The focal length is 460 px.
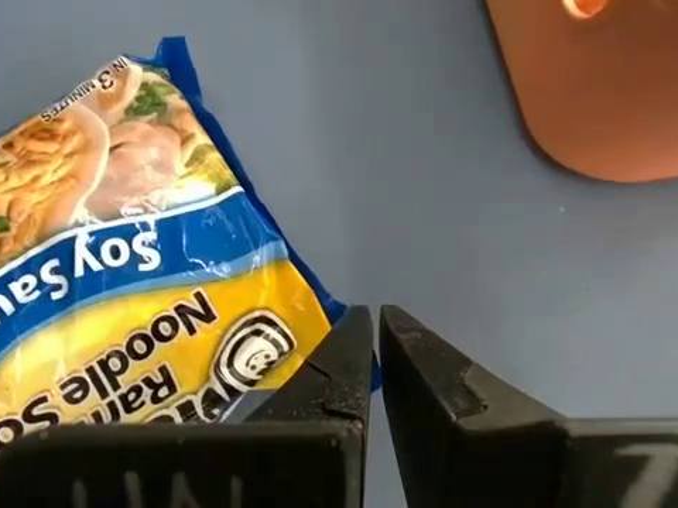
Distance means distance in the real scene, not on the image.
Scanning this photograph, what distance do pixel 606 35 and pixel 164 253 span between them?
114mm

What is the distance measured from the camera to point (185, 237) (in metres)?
0.108

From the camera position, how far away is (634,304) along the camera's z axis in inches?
5.82

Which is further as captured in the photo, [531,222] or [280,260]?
[531,222]

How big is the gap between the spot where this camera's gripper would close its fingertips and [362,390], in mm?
43

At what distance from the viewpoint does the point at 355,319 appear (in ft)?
0.313

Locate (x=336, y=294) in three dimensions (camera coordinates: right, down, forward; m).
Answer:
(-0.001, 0.012, 0.142)

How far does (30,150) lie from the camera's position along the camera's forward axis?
0.377 ft

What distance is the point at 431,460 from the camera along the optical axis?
0.067 meters

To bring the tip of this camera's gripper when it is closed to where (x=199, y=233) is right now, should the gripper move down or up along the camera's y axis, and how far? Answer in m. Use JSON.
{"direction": "up", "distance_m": 0.023}

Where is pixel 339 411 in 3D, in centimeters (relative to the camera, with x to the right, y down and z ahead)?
(0.0, 2.1, 6.1)

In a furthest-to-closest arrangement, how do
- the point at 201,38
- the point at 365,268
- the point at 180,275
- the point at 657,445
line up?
the point at 201,38 → the point at 365,268 → the point at 180,275 → the point at 657,445

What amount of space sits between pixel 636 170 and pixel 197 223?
0.423ft

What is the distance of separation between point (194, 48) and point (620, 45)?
13.4 centimetres

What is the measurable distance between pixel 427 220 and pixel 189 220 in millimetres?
77

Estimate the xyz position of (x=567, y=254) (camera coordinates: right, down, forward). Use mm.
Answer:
(76, 0, 151)

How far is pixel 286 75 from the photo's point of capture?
16.3 centimetres

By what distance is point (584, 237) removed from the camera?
0.503 feet

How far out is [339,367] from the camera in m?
0.074

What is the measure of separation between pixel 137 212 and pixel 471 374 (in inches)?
3.28

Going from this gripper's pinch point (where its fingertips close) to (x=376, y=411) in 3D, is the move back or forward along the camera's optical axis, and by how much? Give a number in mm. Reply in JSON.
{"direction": "forward", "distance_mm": 24}

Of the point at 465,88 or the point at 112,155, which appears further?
the point at 465,88

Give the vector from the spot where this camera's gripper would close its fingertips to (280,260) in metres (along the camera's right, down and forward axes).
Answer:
(-0.025, -0.016, 0.000)

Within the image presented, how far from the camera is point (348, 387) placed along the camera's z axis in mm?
67

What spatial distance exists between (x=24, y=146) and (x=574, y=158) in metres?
0.156

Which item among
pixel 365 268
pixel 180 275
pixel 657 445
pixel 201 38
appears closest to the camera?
pixel 657 445
